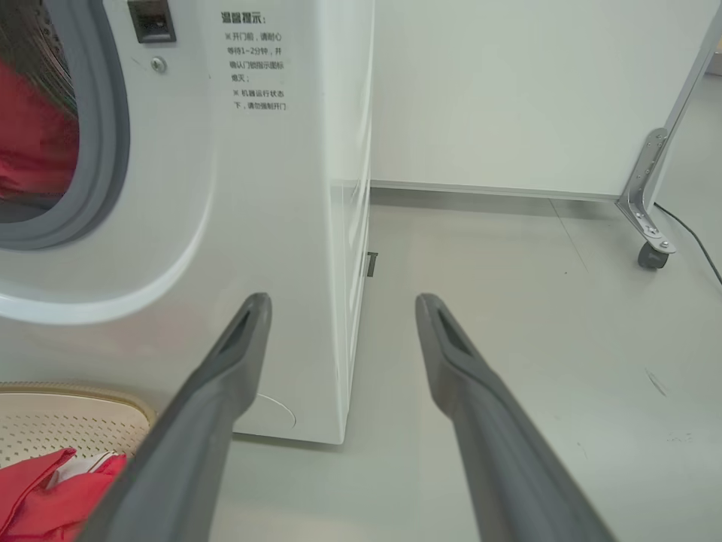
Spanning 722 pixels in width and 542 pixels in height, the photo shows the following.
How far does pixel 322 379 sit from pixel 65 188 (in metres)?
0.28

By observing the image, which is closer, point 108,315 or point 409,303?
point 108,315

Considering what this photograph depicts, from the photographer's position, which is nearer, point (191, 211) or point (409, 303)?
point (191, 211)

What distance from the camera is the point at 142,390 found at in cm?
40.4

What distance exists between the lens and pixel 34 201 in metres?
0.29

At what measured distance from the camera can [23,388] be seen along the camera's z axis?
0.36 metres

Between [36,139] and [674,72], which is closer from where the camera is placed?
[36,139]

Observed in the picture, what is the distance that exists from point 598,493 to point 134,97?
609mm

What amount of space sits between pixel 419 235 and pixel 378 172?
178 millimetres

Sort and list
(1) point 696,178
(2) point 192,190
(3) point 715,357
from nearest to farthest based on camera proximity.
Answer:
1. (2) point 192,190
2. (3) point 715,357
3. (1) point 696,178

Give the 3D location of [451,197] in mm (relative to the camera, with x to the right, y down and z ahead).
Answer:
(238, -195, 1022)

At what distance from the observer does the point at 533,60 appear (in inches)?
28.91

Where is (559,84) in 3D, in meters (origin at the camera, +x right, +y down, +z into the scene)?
(0.379, -0.358, 0.756)

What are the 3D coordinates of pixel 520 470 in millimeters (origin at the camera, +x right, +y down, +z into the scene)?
(27, 34, 63)

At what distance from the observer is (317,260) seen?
0.27 meters

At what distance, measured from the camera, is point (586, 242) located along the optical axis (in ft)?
2.83

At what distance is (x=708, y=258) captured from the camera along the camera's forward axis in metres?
0.81

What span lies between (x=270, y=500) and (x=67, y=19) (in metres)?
0.48

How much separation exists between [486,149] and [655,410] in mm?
578

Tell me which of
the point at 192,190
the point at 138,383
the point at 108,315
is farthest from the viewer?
the point at 138,383

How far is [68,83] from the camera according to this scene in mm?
249

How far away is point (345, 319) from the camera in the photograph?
1.272 ft

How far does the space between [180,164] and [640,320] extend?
0.76 meters
